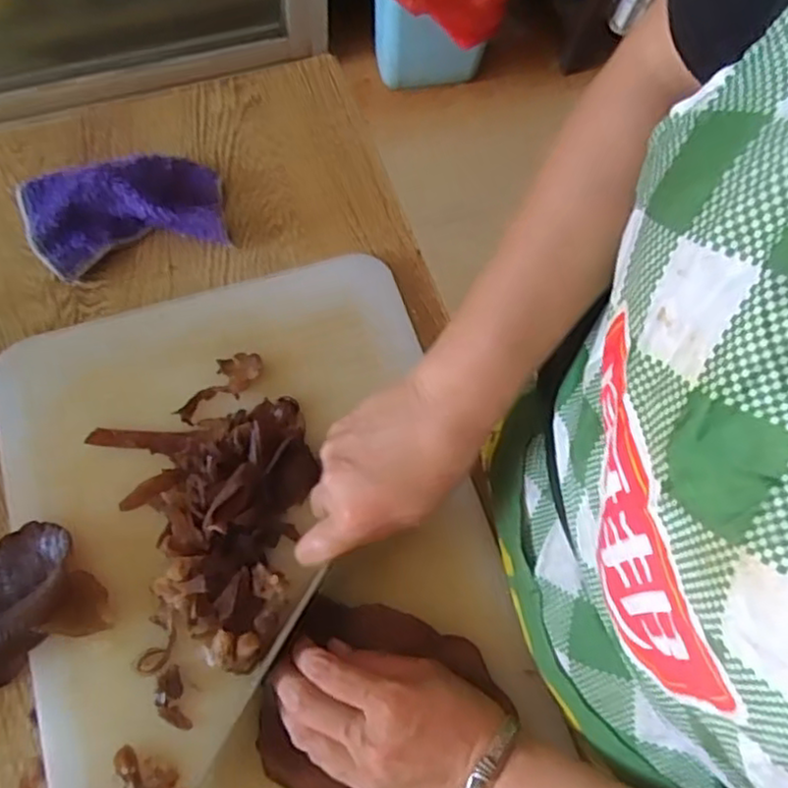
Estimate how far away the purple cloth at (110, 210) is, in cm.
53.6
